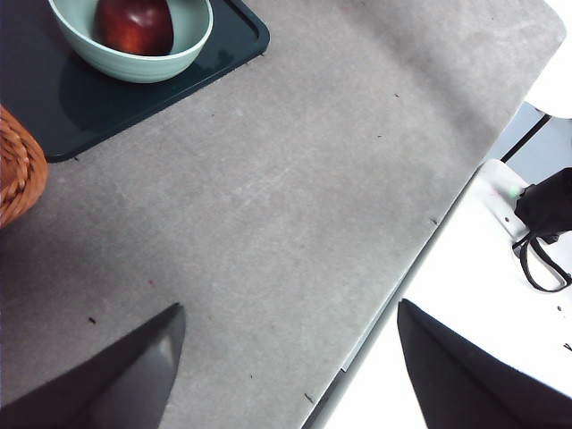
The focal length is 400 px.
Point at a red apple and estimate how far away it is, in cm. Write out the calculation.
Pixel: (136, 27)
Edges: (95, 27), (172, 27)
Size in the image = 172 - 95 = 77 px
Actual size ≈ 6.1 cm
Depth = focal length * actual size / size in the image = 400 * 6.1 / 77 = 31.7 cm
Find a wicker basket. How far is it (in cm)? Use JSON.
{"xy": [22, 161], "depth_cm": 23.1}
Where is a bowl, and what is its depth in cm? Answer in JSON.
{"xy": [191, 15], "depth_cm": 35.7}
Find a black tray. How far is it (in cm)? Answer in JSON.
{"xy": [70, 106], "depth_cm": 31.8}
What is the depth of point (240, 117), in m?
0.381
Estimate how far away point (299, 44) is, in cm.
45.3
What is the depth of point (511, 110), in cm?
56.0
